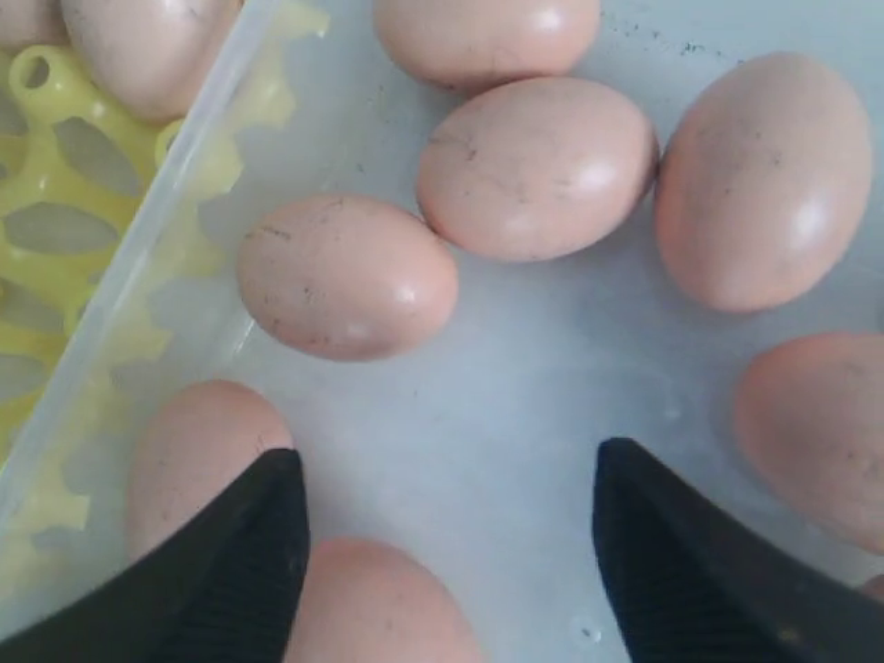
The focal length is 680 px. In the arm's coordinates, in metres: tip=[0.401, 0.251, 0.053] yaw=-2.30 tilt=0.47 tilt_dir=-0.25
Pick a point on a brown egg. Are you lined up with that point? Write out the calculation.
Brown egg: at (348, 279)
Spot straight below the gripper: (498, 439)
Gap right in the picture ≈ -0.031 m
Gap up in the picture ≈ 0.041 m
Picture right, in the arm's axes = (cos(yaw), sin(yaw)) = (cos(-2.30), sin(-2.30)) = (-0.666, -0.746)
Picture up, in the arm's axes = (-sin(yaw), cos(yaw)) = (0.746, -0.666)
Move = gap right · picture right + gap up · picture up = -0.031 · (-0.666, -0.746) + 0.041 · (0.746, -0.666) = (0.051, -0.004) m
Target = tip + move = (0.401, 0.251) + (0.051, -0.004) = (0.452, 0.247) m
Distance to move = √(0.051² + (-0.004)²) = 0.051 m
Lined up (within 0.02 m)? 0.051 ≥ 0.02, so no
